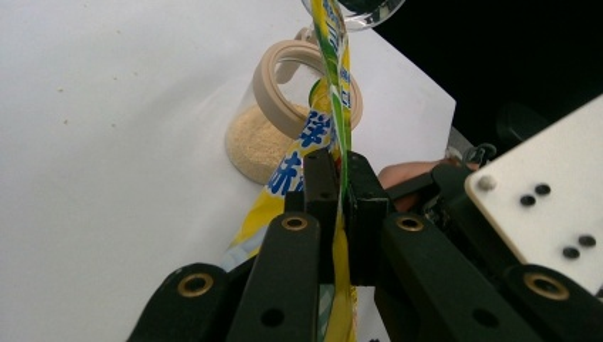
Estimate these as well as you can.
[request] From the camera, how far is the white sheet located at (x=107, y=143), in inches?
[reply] Close to 8.8 in.
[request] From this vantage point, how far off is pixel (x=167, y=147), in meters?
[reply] Looks like 0.241 m.
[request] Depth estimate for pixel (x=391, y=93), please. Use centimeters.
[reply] It's about 41.3 cm away.
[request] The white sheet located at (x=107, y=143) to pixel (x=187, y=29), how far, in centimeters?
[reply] It's about 14.4 cm.
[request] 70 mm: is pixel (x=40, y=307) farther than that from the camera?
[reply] yes
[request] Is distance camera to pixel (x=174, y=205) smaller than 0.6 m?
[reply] yes
